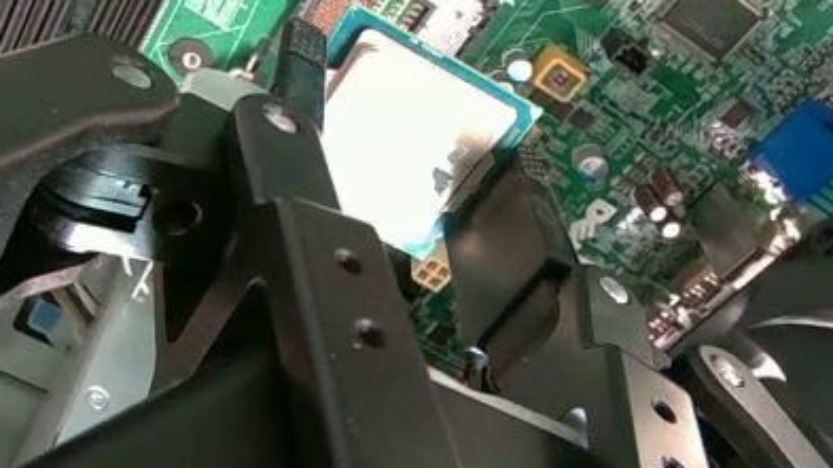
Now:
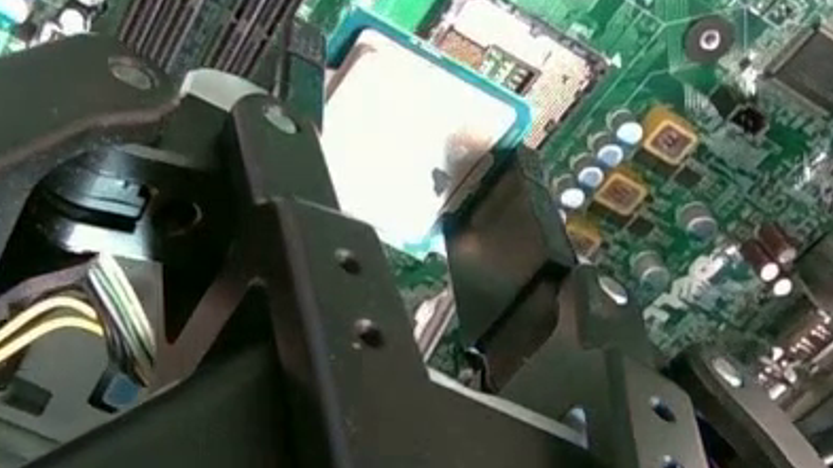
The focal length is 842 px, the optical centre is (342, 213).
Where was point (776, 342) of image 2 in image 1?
[672, 287]
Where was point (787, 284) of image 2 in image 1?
[676, 228]
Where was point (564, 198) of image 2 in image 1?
hidden
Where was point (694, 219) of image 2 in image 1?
[585, 159]
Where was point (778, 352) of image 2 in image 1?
[675, 298]
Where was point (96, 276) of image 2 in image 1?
hidden
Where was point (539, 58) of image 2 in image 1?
out of view
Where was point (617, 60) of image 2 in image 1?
out of view
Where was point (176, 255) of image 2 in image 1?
on the gripper
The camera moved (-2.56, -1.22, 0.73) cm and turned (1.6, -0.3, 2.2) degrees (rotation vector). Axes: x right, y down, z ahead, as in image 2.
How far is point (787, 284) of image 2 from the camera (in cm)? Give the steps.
In image 1: (676, 228)
Lens distortion: small
With the camera's turn undone = (676, 228) rotated by (-1.6, 0.3, -2.2) degrees = (682, 239)
Shift in x = 682 - 787 = -105 px
Pixels from centre = 682 - 342 = 340 px
Depth = (focal length · move right - pixels from centre · move ahead) / shift = (842 · (-2.56) - 340 · 0.73) / (-105) = (-2155.52 - 248.2) / (-105) = -2403.72 / (-105) = 22.9 cm
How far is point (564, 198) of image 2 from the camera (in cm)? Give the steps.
In image 1: hidden, so can't triangulate
Depth ≈ 21.5 cm
